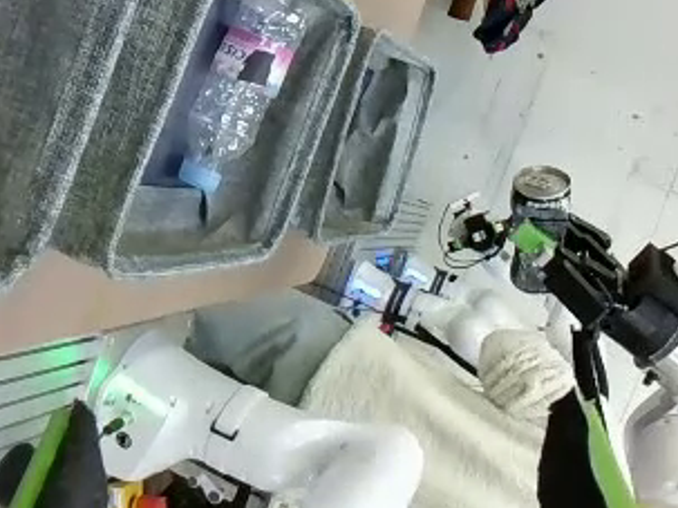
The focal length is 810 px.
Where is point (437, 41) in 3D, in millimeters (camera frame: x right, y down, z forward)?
(475, -1000, 3737)

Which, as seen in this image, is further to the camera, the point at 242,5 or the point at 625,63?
the point at 625,63

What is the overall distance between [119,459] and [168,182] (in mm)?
522

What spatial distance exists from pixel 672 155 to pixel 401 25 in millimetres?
2831

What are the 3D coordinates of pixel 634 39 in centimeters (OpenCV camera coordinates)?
(138.1, -97.4, 350.5)

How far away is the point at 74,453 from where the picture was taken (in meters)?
0.131

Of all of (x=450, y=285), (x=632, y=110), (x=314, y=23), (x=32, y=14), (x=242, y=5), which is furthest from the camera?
(x=632, y=110)

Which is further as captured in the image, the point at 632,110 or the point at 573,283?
the point at 632,110

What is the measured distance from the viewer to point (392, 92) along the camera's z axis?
0.985 meters

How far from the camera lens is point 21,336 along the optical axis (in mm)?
509

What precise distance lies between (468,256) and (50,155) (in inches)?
70.36

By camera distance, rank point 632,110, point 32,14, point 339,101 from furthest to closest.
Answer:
point 632,110, point 339,101, point 32,14

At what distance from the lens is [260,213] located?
0.682m

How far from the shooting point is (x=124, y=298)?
0.635 metres

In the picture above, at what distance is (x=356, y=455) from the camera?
93.4cm

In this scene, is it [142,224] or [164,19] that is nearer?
[164,19]

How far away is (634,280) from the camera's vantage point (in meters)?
0.695

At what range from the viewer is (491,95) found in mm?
3689

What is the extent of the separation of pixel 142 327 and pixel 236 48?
1.730 feet

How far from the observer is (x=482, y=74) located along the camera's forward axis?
12.115 feet

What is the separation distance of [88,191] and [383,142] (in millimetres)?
615

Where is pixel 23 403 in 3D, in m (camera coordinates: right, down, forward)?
(-0.339, 0.166, 0.825)

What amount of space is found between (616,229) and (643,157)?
34.9 centimetres
